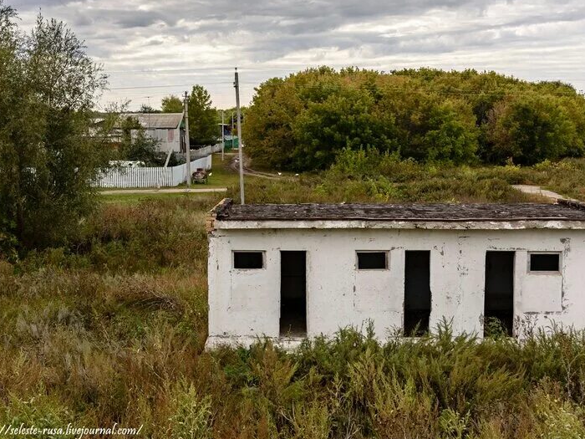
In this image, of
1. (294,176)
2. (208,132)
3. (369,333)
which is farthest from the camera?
(208,132)

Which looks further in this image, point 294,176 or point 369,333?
point 294,176

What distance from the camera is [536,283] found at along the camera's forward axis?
30.6 feet

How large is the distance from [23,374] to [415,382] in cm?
530

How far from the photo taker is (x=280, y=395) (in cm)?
766

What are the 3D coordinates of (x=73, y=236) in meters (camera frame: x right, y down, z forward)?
(-7.01, 0.53, 18.76)

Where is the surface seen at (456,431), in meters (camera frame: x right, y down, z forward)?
(1.99, 2.56, 6.98)

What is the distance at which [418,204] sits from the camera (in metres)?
12.2

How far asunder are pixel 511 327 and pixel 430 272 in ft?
8.10

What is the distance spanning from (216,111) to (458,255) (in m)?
61.4

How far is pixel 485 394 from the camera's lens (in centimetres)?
762

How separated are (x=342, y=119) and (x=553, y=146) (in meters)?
19.2

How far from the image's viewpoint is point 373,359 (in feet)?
26.9

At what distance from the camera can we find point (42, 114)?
16986 millimetres

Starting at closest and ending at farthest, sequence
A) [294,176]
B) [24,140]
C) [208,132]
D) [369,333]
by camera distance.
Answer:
[369,333], [24,140], [294,176], [208,132]

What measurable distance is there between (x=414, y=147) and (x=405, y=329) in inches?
1453

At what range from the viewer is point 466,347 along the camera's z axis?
8.60m

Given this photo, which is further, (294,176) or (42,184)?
(294,176)

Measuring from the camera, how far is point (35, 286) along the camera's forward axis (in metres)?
13.7

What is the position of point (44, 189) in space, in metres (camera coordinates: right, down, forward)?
(-7.44, -0.90, 17.65)

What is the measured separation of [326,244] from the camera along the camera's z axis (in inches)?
370

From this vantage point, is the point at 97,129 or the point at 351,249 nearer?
the point at 351,249

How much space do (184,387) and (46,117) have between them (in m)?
12.7
